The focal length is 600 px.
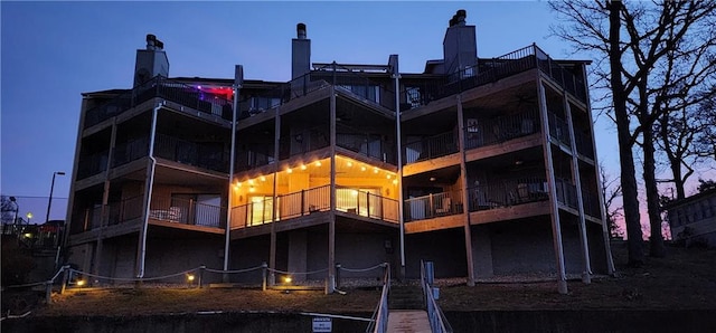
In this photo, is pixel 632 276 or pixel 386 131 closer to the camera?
pixel 632 276

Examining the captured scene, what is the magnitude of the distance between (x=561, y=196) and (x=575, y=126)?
6338 mm

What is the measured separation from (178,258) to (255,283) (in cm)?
390

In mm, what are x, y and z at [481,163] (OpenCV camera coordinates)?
(5195, -118, 25094)

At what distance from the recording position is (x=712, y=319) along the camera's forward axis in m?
16.4

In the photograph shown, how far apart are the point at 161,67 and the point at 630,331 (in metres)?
24.1

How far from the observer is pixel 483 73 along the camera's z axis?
24672 millimetres

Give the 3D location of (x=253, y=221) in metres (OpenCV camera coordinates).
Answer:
(-4.60, 2.43, 26.25)

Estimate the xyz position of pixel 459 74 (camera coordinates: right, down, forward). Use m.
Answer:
(4.30, -3.92, 25.38)

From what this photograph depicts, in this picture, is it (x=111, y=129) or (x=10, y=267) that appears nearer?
(x=10, y=267)

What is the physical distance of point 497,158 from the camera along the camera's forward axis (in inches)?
941

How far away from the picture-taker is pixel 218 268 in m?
26.4

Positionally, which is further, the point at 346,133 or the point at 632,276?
the point at 346,133

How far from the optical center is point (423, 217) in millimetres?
25594

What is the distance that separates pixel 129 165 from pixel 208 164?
332cm

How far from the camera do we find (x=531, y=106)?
24.7m

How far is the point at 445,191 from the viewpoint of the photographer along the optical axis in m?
27.0

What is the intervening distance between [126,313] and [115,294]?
4.14 meters

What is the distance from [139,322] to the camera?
16.7 m

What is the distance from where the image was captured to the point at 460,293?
19891mm

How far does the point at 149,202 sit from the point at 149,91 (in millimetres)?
5181
